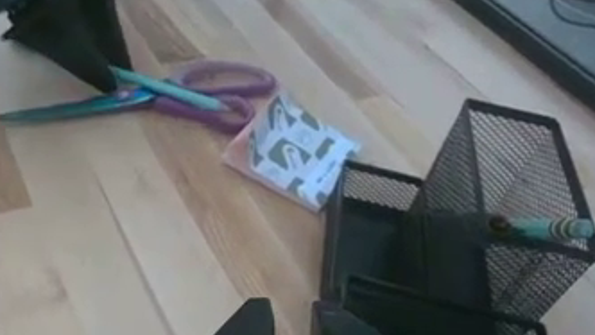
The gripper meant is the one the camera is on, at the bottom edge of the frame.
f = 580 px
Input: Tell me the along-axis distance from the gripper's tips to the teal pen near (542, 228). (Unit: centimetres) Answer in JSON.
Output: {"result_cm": 12.4}
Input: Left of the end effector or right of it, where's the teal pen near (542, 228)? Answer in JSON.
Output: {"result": "right"}
